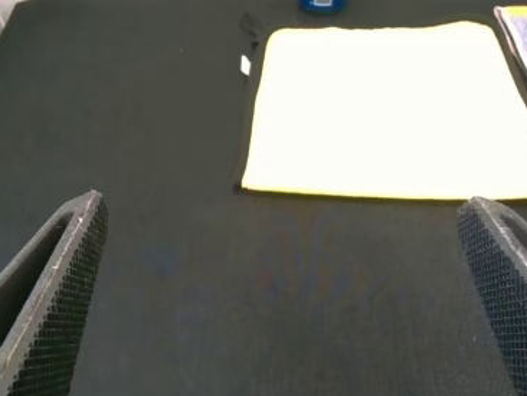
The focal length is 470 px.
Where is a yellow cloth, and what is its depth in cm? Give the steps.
Position in the image: (390, 120)
Edge pixels: (255, 110), (526, 110)
Span in pixels = 526 − 255 = 271 px
Physical span ≈ 29.0 cm
Depth = focal length × physical span / span in pixels = 470 × 29.0 / 271 = 50.3 cm
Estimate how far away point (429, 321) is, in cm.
34.6
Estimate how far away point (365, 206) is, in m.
0.42
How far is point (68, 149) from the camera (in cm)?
46.4
